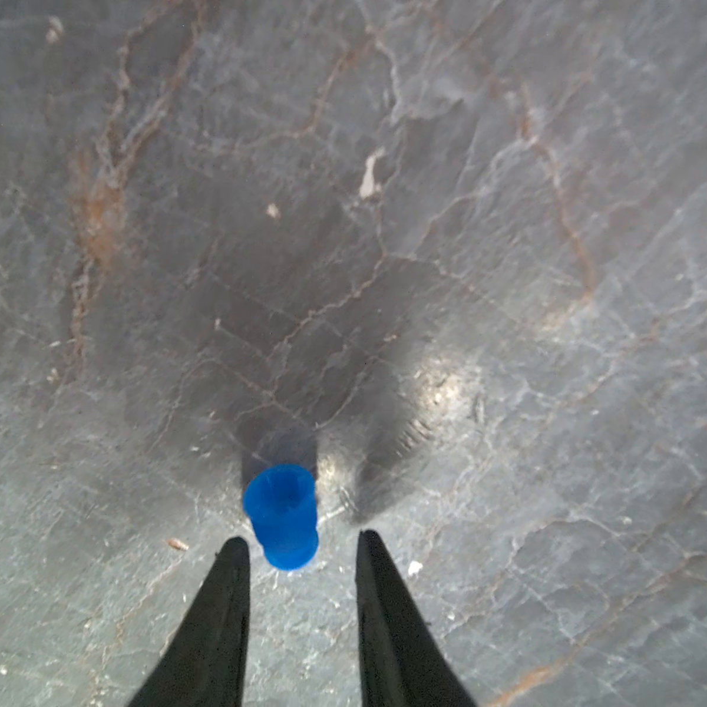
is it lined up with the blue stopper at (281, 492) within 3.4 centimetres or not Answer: yes
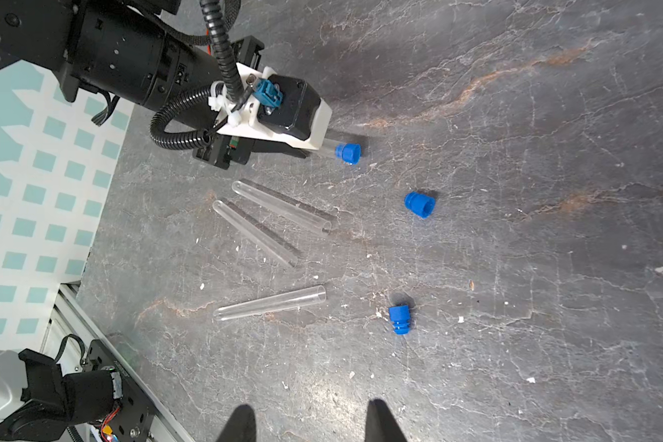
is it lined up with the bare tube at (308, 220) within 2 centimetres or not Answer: no
